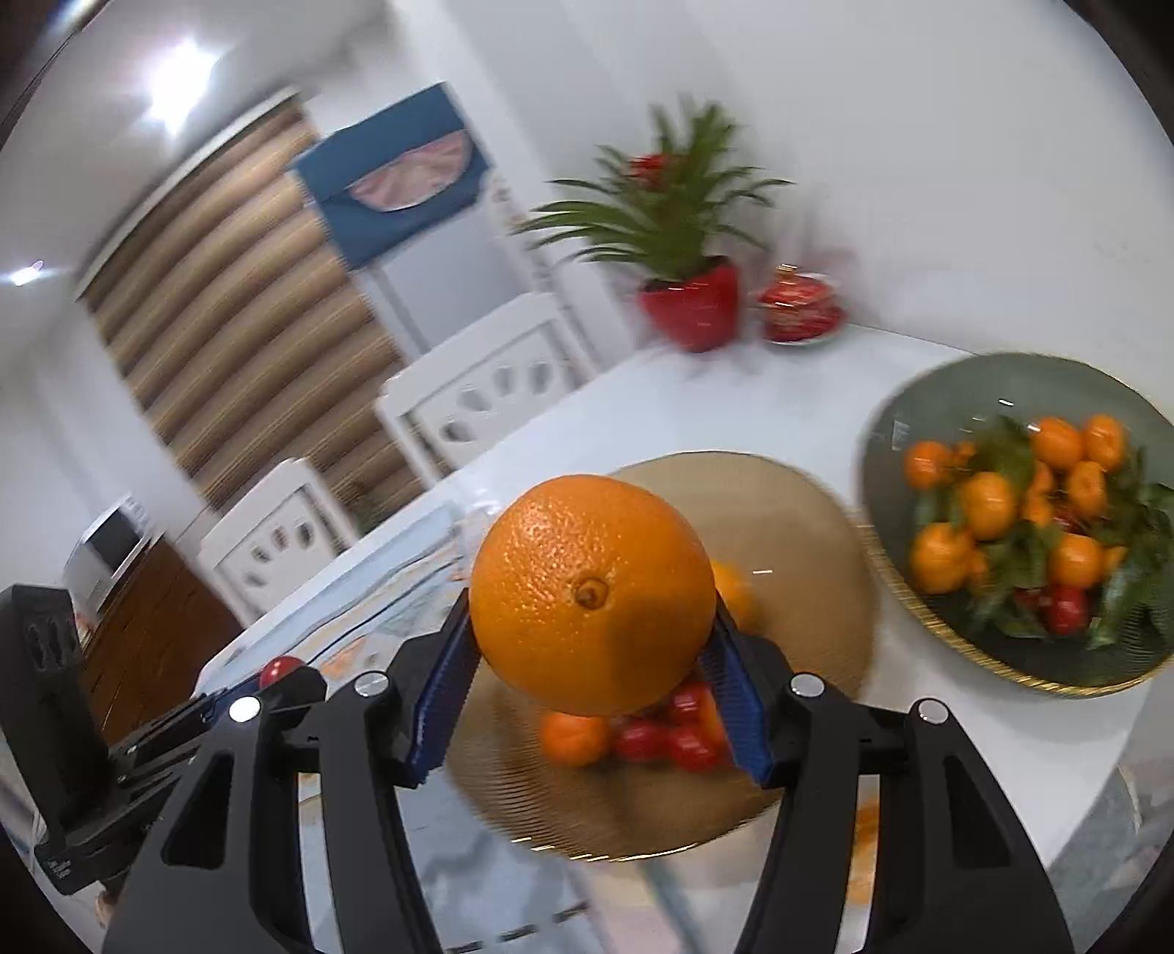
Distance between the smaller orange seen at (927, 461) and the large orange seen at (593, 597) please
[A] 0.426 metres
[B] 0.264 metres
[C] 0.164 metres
[B] 0.264 metres
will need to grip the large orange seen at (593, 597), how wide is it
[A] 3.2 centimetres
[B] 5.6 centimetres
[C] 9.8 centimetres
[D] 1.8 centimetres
[B] 5.6 centimetres
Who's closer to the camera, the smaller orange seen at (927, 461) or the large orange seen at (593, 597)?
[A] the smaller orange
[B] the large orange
[B] the large orange
